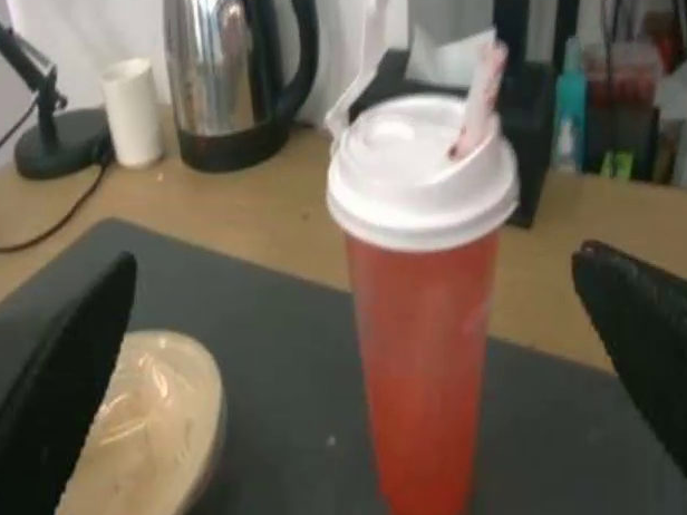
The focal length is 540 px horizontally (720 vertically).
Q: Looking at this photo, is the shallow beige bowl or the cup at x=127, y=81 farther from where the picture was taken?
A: cup
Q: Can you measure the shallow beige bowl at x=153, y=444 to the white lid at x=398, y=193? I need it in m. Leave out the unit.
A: 0.228
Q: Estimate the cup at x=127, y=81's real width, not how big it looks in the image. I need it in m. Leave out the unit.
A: 0.065
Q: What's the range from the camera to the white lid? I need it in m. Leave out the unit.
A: 0.236
